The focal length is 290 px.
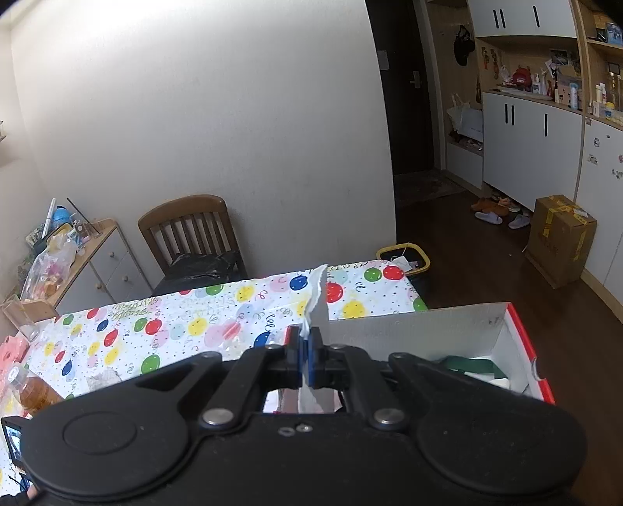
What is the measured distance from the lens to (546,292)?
1220 mm

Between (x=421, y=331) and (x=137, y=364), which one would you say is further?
(x=137, y=364)

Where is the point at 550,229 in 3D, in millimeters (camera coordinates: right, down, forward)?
(1346, -204, 1166)

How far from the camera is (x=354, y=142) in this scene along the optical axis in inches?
43.37

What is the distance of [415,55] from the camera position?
2089 mm

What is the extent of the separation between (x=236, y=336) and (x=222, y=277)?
25.18 inches

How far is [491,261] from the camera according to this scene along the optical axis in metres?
1.543

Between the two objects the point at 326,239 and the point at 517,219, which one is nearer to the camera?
the point at 326,239

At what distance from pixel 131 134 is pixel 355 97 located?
0.918m

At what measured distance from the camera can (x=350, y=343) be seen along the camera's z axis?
341 mm

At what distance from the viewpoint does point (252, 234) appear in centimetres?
127.8

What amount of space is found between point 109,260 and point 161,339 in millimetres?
781

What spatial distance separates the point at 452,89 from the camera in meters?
2.135

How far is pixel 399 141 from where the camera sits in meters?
2.591

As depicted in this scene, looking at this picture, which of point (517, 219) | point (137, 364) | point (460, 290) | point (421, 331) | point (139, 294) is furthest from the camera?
point (517, 219)

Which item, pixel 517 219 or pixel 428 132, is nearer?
pixel 517 219

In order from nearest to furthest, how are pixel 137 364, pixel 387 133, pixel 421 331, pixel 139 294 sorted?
pixel 421 331
pixel 137 364
pixel 387 133
pixel 139 294

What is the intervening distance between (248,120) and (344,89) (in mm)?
391

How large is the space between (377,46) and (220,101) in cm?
202.1

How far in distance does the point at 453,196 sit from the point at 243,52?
2.135 meters

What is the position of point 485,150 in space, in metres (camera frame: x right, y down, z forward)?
(1.456, -0.938, 1.888)

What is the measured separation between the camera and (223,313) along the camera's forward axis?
0.533m

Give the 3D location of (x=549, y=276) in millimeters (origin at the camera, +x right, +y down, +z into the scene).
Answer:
(1418, 62, 1249)
